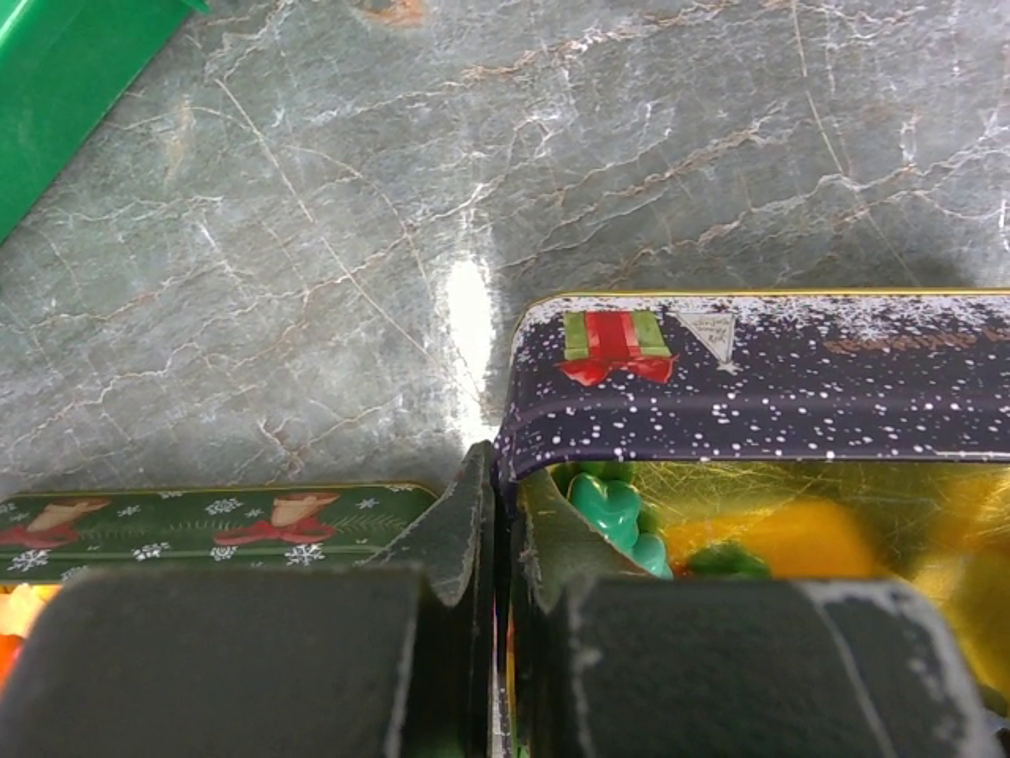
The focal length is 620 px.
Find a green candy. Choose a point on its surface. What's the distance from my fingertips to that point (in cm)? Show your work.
Where the fingertips would meet: pixel (507, 458), depth ≈ 14.9 cm
Green candy: pixel (611, 504), depth ≈ 16.3 cm
Forward = object depth - fingertip depth = 16.3 - 14.9 = 1.4 cm
Right of the fingertips ≈ 2.7 cm
Down from the fingertips ≈ 1.4 cm
Straight-line distance = √(forward² + right² + down²) = √(1.4² + 2.7² + 1.4²) = 3.3 cm
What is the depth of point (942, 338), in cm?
12.0
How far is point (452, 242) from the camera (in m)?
0.187
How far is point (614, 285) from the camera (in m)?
0.187
